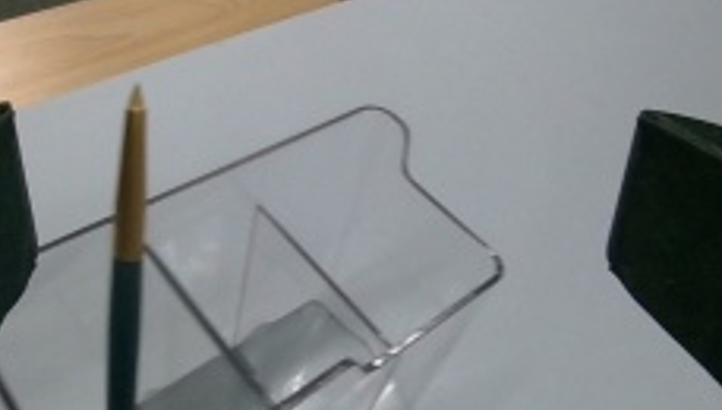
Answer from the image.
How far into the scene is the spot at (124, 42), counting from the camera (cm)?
39.8cm

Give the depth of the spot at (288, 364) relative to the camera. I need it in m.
0.245m

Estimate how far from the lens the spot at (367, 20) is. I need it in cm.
43.1cm

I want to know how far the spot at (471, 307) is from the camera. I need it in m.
0.190m

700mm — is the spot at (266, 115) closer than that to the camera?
Yep

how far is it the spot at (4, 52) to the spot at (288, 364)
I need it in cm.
26.1cm

